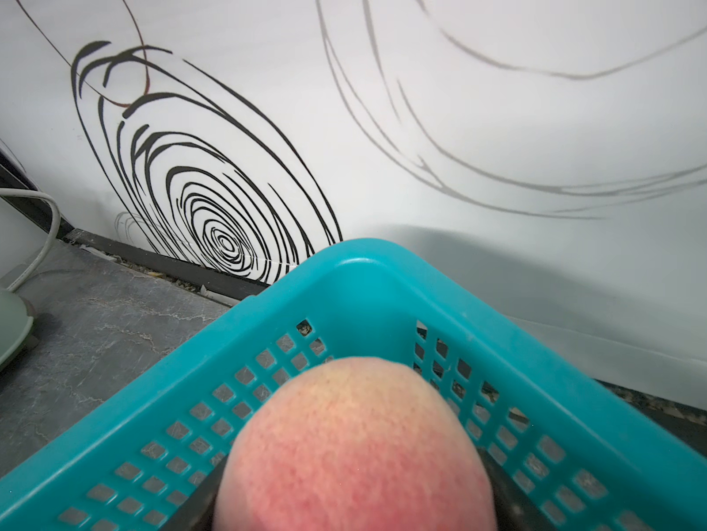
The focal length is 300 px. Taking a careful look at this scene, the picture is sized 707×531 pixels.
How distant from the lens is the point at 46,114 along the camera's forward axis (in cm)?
32.1

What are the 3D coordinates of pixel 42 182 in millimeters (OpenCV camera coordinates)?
(-487, -122, 467)

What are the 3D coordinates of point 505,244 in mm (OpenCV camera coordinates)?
(90, -12, 173)

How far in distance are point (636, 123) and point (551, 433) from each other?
4.52 inches

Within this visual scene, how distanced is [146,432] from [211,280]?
25.1 cm

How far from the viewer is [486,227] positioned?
17.3 centimetres

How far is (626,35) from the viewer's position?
10.1cm

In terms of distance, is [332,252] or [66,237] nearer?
[332,252]

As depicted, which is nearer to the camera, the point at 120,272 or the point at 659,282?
the point at 659,282

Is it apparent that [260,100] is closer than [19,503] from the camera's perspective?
No

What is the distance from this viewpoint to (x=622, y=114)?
0.375 feet

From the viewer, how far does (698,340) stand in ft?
0.50

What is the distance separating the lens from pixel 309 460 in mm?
61

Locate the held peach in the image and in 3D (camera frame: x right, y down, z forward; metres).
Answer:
[355, 441], at (0.000, 0.035, 0.063)

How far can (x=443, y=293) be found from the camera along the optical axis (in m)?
0.11

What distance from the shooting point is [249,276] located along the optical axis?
33.3 centimetres

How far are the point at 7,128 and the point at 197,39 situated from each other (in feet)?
1.39

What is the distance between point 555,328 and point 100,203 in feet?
1.75
